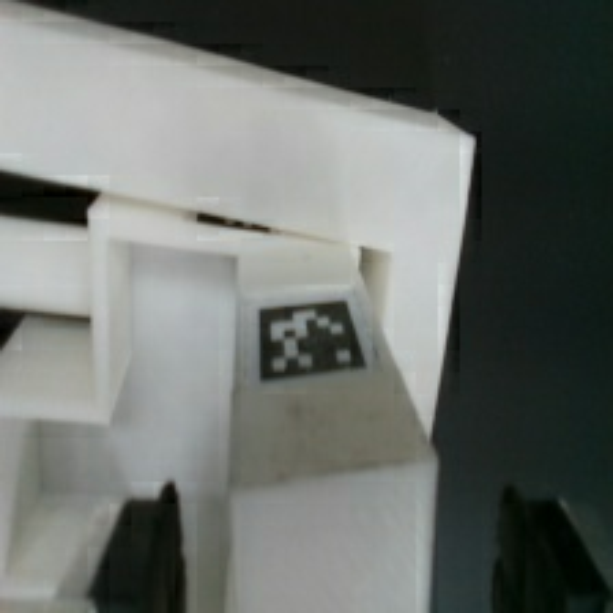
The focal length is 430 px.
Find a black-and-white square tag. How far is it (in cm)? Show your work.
Location: (305, 340)
Edge pixels: (260, 344), (355, 333)
Span in pixels = sqrt((355 - 260)**2 + (344 - 333)**2) = 96 px
Real span ~ 1.9 cm
Distance = focal length * real span / span in pixels = 430 * 1.9 / 96 = 8.5 cm
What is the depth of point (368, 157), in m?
0.11
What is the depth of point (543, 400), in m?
0.17
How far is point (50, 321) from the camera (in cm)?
13.9
